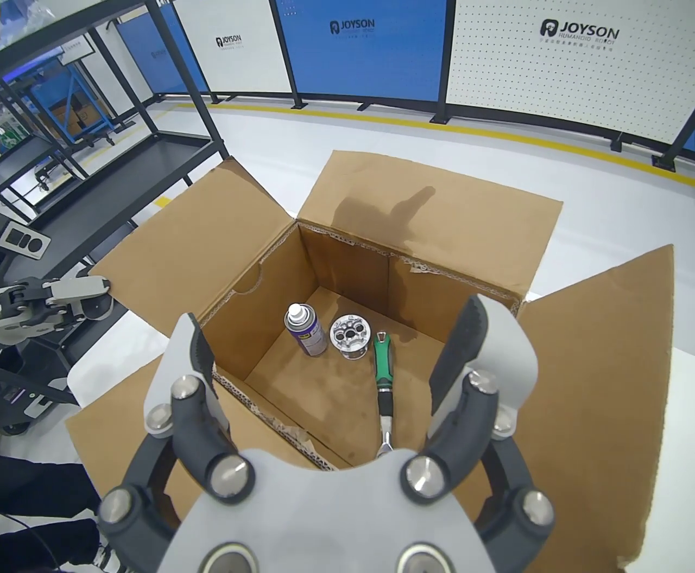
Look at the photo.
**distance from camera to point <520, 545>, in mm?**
About 53 millimeters

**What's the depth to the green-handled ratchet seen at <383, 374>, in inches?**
About 14.2 inches

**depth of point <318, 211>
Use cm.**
About 37.3 centimeters

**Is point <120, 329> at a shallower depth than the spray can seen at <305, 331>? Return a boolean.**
False

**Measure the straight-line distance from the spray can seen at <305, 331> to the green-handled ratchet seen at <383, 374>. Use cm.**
About 12.3 centimeters

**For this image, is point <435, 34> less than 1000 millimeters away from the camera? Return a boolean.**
False

